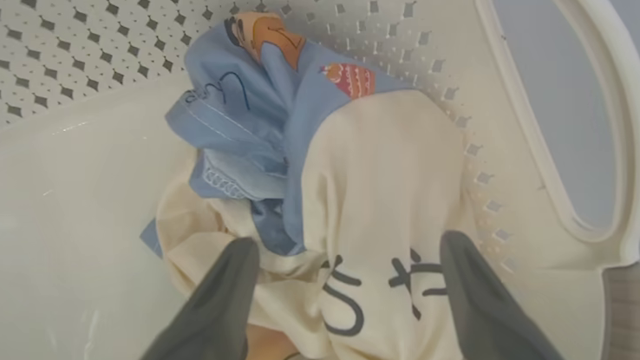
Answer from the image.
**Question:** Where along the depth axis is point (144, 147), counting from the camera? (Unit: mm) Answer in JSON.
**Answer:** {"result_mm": 227}

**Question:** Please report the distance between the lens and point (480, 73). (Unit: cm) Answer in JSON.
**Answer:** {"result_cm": 14.2}

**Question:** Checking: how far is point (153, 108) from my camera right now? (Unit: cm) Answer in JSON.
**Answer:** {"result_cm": 22.6}

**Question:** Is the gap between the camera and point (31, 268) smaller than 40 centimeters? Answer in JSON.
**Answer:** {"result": true}

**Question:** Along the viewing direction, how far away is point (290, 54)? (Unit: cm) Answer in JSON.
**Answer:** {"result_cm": 15.6}

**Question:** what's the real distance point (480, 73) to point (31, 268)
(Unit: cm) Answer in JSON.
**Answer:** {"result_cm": 22.6}

